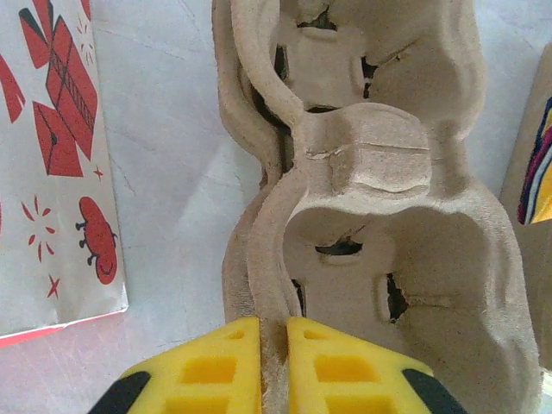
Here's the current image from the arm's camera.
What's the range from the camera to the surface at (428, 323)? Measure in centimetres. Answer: 12.8 centimetres
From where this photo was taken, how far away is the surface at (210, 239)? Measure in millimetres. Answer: 176 millimetres
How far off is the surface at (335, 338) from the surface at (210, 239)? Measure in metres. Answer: 0.111 metres
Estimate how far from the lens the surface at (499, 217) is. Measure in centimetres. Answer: 11.1 centimetres
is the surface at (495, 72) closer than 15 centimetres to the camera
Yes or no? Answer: No
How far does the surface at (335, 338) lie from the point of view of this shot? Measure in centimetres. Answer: 7.6 centimetres
